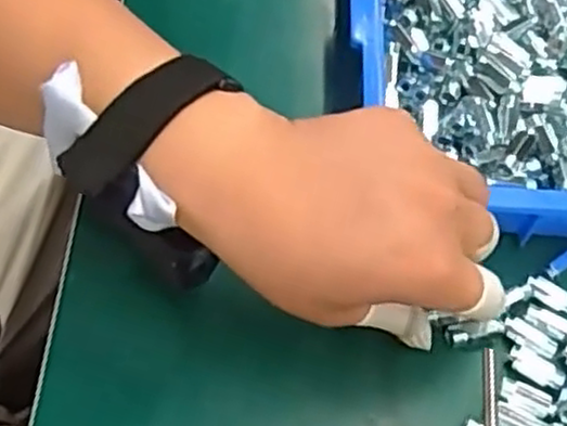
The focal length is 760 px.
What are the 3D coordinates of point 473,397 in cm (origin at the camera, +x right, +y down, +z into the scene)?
(8.8, 8.4, 34.9)

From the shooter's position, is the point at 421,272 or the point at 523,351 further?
the point at 523,351

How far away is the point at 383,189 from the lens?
29.1 cm

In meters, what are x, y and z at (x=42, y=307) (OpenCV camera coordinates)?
(-0.170, 0.066, 0.564)

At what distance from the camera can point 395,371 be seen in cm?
35.5

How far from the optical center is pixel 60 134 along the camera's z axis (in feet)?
0.99

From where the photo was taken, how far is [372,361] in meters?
0.36

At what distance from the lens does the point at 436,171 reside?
29.6 centimetres

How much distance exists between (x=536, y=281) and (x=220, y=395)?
165 millimetres

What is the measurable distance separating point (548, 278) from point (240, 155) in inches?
7.18

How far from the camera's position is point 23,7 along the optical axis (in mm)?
329

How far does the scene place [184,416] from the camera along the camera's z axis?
342 millimetres

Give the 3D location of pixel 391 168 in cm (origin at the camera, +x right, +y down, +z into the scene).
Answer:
(4.3, -1.8, 29.5)

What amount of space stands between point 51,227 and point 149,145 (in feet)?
0.95

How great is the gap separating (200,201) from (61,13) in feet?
0.35

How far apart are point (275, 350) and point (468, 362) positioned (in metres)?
0.09

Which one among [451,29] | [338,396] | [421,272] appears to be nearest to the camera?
[421,272]

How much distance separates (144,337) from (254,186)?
0.10 metres

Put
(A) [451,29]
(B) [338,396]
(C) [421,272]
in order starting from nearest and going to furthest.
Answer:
1. (C) [421,272]
2. (B) [338,396]
3. (A) [451,29]

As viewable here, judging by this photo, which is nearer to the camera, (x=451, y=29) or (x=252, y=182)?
(x=252, y=182)

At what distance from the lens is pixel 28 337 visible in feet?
1.83

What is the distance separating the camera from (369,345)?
36.1 centimetres
